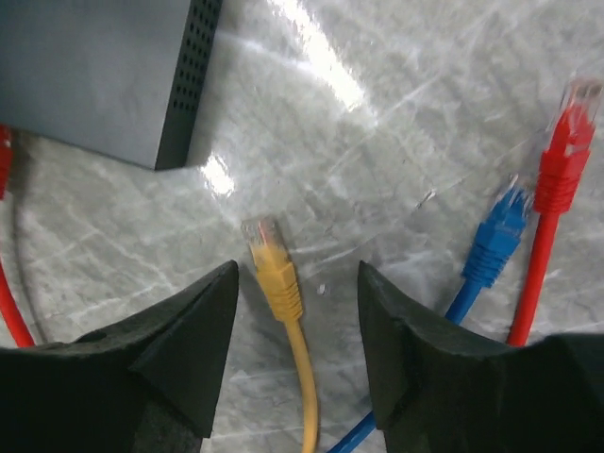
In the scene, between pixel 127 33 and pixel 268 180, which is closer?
pixel 127 33

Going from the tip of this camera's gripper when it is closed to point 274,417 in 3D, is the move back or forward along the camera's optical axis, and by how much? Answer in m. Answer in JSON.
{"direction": "forward", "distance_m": 0.020}

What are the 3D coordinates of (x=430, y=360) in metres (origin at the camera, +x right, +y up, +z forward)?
(0.018, -0.020, 0.054)

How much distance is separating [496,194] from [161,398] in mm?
130

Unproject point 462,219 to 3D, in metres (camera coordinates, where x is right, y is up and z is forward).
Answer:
(0.060, 0.002, 0.144)

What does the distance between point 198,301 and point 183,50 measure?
0.262 ft

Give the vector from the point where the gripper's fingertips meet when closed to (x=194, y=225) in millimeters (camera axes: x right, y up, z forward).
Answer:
(-42, 18, 5)

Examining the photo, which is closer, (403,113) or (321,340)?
(403,113)

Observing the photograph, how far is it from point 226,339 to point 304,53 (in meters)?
0.106

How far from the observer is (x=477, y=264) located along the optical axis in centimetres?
13.7

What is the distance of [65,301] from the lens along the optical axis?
167 millimetres

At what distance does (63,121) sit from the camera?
125mm

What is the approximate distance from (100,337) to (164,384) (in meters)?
0.016

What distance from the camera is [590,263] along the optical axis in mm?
143

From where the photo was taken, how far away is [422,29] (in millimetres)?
132

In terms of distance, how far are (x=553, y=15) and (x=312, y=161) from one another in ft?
0.322

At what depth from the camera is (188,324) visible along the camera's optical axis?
0.088 m

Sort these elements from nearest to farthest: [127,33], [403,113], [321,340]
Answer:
[127,33]
[403,113]
[321,340]

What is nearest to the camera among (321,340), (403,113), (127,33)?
(127,33)

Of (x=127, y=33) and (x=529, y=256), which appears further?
(x=529, y=256)

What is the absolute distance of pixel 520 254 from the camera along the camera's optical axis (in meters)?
0.145

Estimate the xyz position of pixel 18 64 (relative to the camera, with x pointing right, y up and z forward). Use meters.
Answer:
(-0.097, 0.053, 0.122)

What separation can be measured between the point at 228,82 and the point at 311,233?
0.219ft

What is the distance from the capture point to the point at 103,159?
0.152 metres

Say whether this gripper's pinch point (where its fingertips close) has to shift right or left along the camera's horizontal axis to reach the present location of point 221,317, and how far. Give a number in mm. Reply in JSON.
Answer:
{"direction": "left", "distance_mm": 23}

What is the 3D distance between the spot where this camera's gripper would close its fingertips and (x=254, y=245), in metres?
0.020

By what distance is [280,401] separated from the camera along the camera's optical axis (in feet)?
0.548
